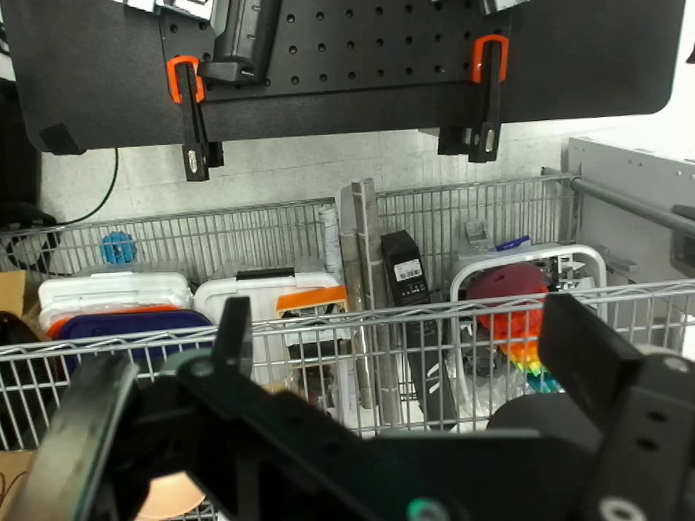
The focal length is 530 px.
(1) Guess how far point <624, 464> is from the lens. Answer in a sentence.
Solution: Point <624, 464> appears at a camera distance of 81 mm.
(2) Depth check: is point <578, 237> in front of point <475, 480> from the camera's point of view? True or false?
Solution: False.
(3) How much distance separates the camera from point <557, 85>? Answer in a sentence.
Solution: The depth of point <557, 85> is 505 mm.
